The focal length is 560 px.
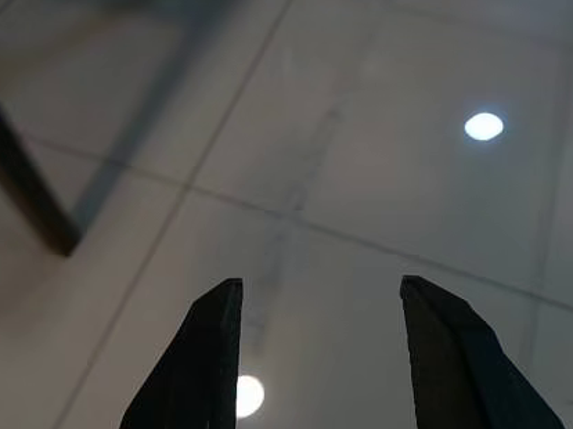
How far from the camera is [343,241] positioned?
2.818 ft

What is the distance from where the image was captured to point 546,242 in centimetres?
87.1

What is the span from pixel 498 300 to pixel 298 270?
29.1 cm

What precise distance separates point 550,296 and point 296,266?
36.8 cm

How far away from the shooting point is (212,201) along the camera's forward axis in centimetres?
89.4

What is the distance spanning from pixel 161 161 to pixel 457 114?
51.7 centimetres

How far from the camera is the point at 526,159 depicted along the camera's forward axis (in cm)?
95.1

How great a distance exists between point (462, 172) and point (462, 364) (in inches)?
35.32

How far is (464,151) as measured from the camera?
95.6 cm

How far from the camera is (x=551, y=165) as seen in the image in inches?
37.29

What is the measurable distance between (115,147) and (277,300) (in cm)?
39.2

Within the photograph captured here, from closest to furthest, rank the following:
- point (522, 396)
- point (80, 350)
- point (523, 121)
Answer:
point (522, 396), point (80, 350), point (523, 121)

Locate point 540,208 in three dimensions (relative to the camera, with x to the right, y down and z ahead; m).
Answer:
(0.399, -0.010, 0.903)

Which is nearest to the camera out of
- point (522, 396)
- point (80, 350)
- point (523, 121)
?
point (522, 396)

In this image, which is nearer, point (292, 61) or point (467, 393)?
point (467, 393)

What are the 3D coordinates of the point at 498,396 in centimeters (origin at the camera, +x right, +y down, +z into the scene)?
(2.8, 2.4, 7.5)

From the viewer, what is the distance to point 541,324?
2.638ft

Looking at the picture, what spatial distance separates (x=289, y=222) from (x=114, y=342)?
0.31 meters

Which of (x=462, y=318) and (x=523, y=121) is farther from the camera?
(x=523, y=121)

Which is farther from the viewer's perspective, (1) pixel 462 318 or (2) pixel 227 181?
(2) pixel 227 181

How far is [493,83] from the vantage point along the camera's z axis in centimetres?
104.1

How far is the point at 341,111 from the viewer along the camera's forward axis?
0.99 metres

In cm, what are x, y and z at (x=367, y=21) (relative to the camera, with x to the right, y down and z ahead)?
(15.9, -38.1, 112.7)
